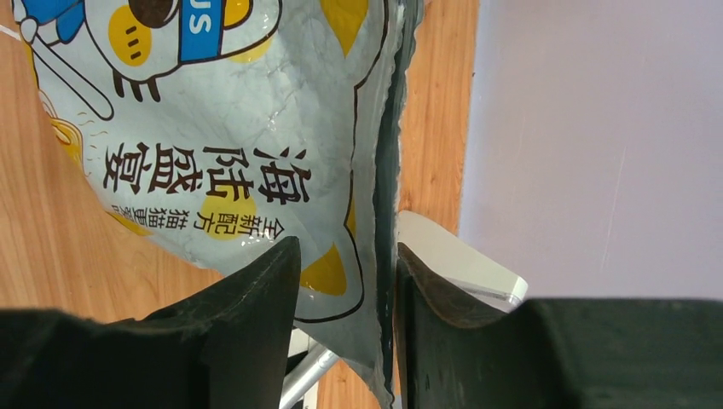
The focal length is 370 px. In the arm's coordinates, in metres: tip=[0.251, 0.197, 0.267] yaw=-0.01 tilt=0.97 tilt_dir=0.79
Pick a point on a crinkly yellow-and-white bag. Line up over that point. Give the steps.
Crinkly yellow-and-white bag: at (216, 104)
Going straight down, the gripper lands at: (343, 246)
Offset right in the picture ~ -0.027 m
Offset up in the picture ~ 0.057 m
Picture right, in the arm's axes = (cos(yaw), sin(yaw)) = (cos(-0.01), sin(-0.01)) = (1.000, -0.010)
Picture up, in the arm's axes = (-sin(yaw), cos(yaw)) = (0.010, 1.000)
Move = offset right * picture right + offset up * picture up = -0.027 * (1.000, -0.010) + 0.057 * (0.010, 1.000) = (-0.026, 0.057) m
Goal = tip + move = (0.251, 0.197) + (-0.026, 0.057) = (0.225, 0.254) m
Length of the move = sqrt((-0.026)**2 + 0.057**2) = 0.063 m
Already lined up (within 0.02 m)? 0.063 >= 0.02, so no
